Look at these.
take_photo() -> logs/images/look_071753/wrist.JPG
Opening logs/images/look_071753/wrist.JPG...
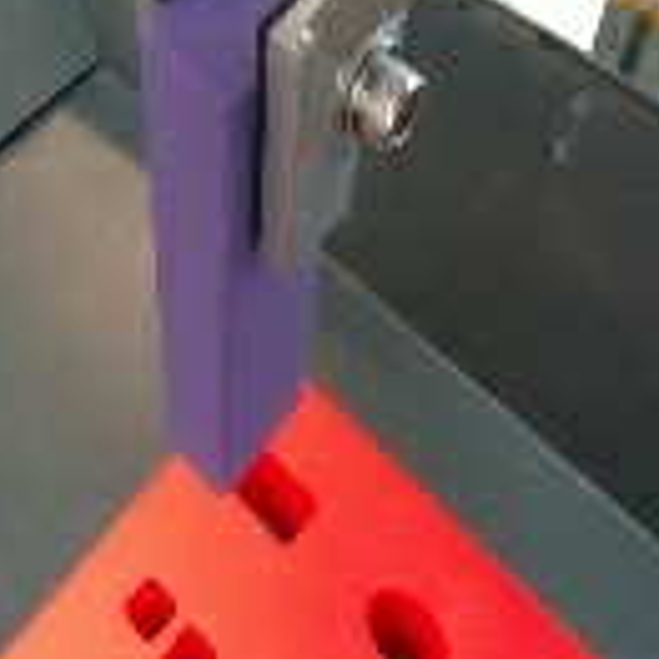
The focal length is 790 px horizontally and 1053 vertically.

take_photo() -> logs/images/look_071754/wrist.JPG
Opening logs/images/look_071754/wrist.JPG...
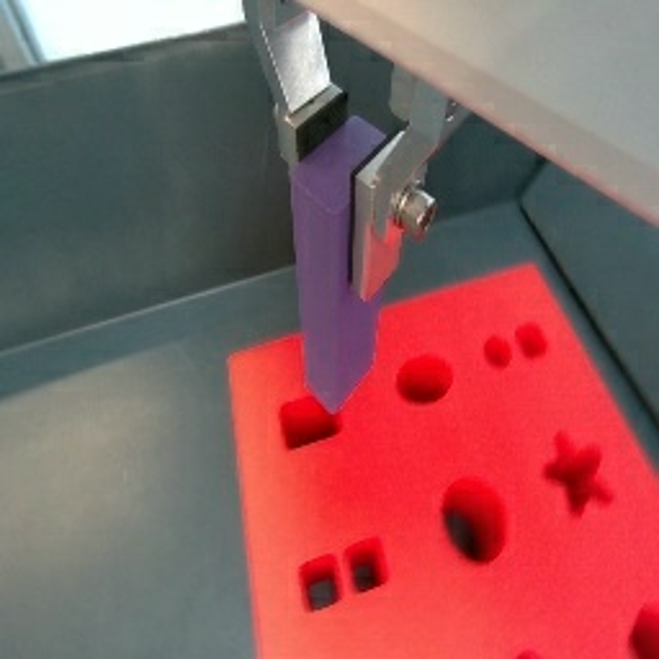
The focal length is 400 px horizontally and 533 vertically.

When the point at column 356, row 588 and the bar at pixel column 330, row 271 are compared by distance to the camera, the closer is the bar at pixel column 330, row 271.
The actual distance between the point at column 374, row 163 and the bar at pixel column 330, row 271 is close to 0.033 meters.
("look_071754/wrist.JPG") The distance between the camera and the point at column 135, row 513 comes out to 0.273 meters.
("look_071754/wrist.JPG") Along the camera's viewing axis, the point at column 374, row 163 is 0.119 meters out.
